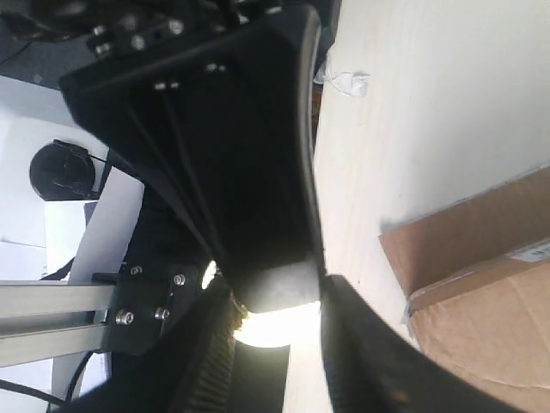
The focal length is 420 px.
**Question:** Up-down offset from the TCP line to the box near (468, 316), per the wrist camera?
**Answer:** 4.4 centimetres down.

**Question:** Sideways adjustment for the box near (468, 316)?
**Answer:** 8.5 centimetres to the right.

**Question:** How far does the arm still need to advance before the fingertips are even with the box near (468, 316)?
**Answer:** 5.6 centimetres.

